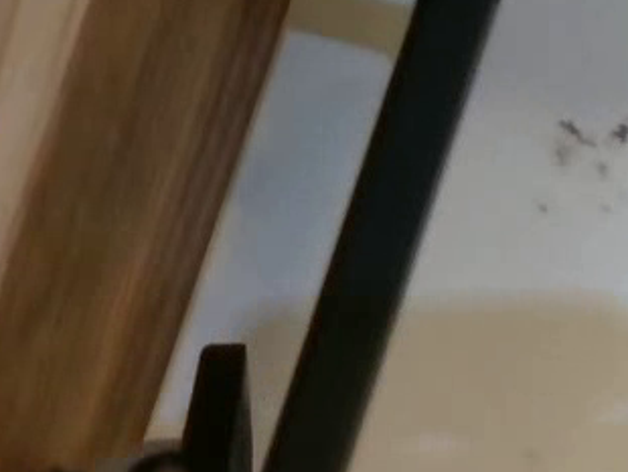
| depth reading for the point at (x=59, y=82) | 7.8 inches. |
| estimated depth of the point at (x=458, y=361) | 11.8 inches. |
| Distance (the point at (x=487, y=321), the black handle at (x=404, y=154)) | 3.0 inches. |
